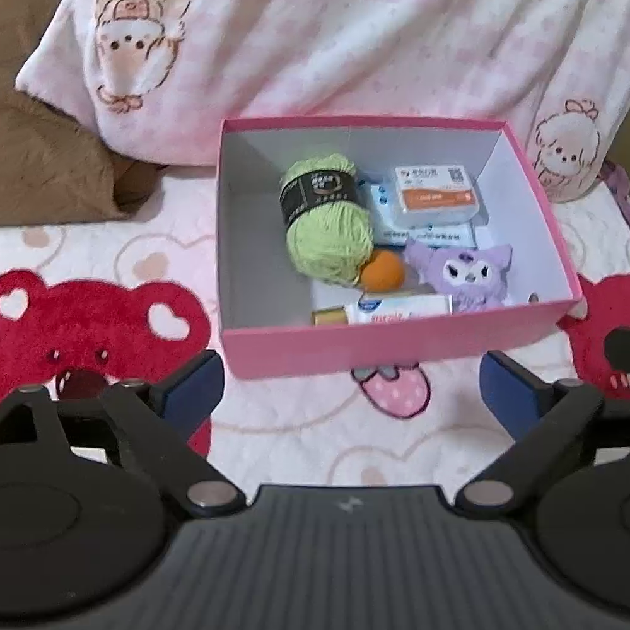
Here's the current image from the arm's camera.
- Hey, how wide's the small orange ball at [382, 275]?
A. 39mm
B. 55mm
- A
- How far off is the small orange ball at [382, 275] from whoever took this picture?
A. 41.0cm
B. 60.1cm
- A
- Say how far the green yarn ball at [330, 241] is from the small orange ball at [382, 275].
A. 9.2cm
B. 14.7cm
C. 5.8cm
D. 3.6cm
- C
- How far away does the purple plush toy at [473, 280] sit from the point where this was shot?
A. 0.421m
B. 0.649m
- A
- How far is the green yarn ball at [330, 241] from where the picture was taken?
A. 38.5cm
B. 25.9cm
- A
